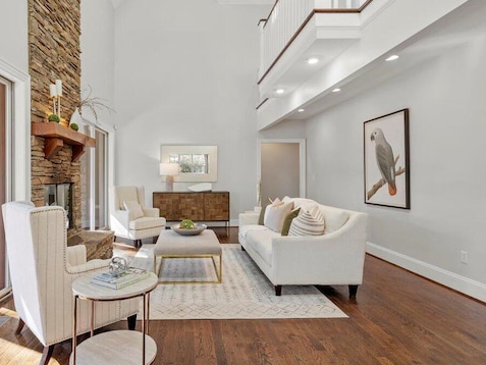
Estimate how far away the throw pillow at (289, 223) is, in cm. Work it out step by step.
Edges: (299, 207), (284, 235)
Actual size ≈ 34.4 cm
Apparent size = sqrt((299 - 284)^2 + (235 - 207)^2) = 32 px
Focal length ≈ 340 px
Depth = focal length * actual size / apparent size = 340 * 34.4 / 32 = 365.5 cm
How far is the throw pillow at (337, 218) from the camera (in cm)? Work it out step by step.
Edges: (322, 214), (349, 214)
Actual size ≈ 27.5 cm
Apparent size = 349 - 322 = 27 px
Depth = focal length * actual size / apparent size = 340 * 27.5 / 27 = 346.3 cm
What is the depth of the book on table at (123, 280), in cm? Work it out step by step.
Edges: (91, 282), (149, 273)
Actual size ≈ 33.7 cm
Apparent size = sqrt((149 - 91)^2 + (282 - 273)^2) = 59 px
Depth = focal length * actual size / apparent size = 340 * 33.7 / 59 = 194.2 cm
